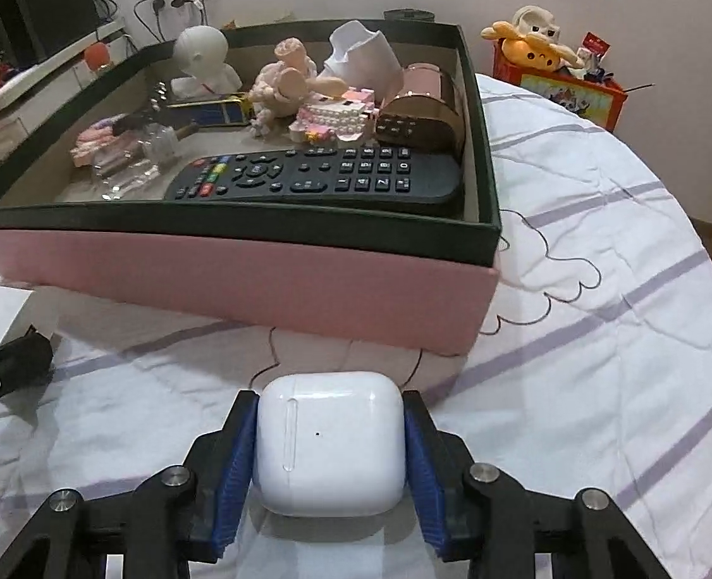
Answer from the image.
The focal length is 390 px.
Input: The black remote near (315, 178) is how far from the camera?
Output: ~17.6 cm
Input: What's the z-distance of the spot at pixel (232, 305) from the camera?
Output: ~14.3 cm
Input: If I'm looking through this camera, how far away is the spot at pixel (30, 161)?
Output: ~18.7 cm
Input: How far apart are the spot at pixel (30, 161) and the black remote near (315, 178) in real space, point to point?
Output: ~20.7 cm
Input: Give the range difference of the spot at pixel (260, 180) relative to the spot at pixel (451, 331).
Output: ~5.1 cm
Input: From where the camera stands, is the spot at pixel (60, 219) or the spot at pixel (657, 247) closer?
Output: the spot at pixel (60, 219)
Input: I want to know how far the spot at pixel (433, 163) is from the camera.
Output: ~17.6 cm
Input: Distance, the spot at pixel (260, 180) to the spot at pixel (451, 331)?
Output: ~11.4 cm
